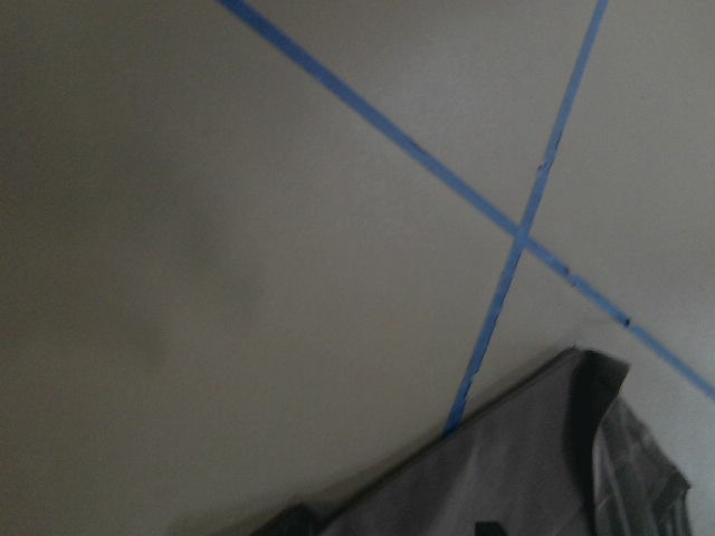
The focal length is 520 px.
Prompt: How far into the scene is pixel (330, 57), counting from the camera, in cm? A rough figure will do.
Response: approx. 26cm

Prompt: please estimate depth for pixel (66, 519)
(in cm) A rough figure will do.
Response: approx. 21cm

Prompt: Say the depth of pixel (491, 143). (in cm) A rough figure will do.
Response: approx. 31cm

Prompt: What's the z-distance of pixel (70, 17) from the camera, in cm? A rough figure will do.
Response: approx. 21cm

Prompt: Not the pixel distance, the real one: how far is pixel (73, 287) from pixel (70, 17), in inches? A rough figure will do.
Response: approx. 4in

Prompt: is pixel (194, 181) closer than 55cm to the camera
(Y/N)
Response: Y

